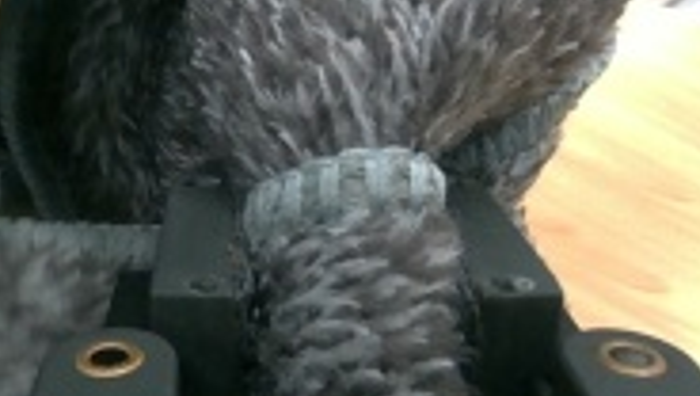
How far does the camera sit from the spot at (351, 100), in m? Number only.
0.084
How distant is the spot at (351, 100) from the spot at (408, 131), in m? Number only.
0.007
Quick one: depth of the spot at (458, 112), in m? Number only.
0.090
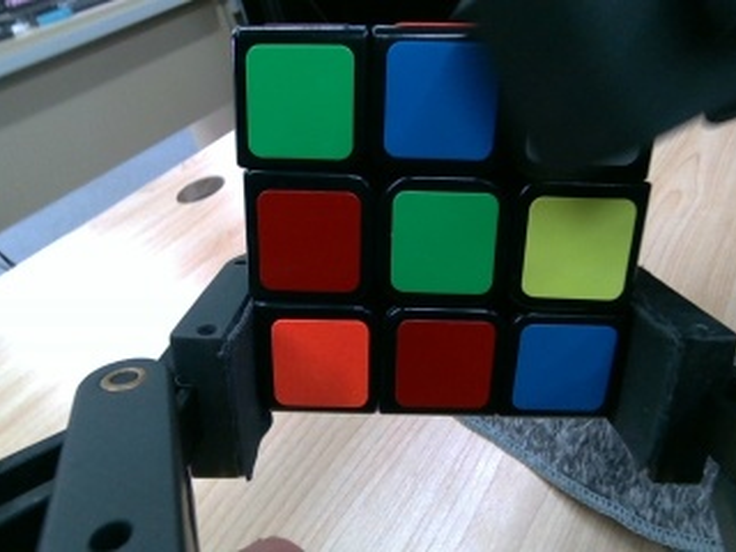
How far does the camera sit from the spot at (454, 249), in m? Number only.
0.077
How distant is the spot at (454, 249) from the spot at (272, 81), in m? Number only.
0.036
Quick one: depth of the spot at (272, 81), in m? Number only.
0.071
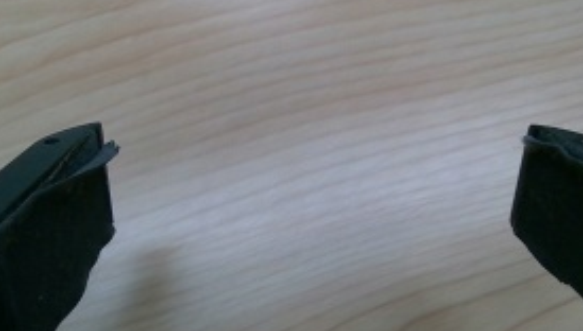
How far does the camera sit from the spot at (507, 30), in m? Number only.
0.165
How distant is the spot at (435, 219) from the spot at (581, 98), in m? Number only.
0.070
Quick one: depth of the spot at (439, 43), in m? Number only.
0.159
